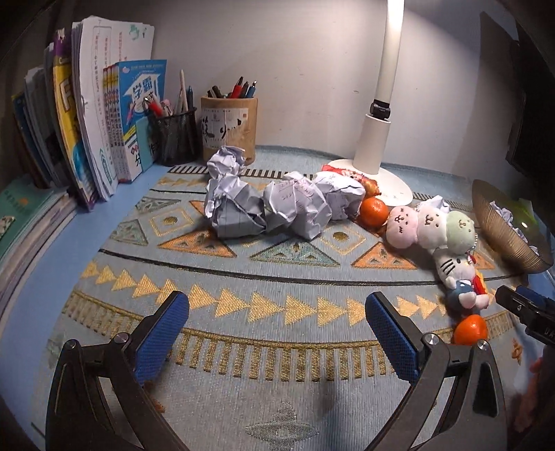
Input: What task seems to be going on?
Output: A gripper seems to be tidying up items on a cluttered desk.
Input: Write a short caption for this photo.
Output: Crumpled paper, small plush toys and orange fruit sit on a patterned cloth in front of a gripper.
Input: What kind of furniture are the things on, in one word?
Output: Desk
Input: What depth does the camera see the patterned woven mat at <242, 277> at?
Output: about 18.3 centimetres
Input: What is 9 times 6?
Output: 54
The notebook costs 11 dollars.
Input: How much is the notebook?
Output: 11 dollars
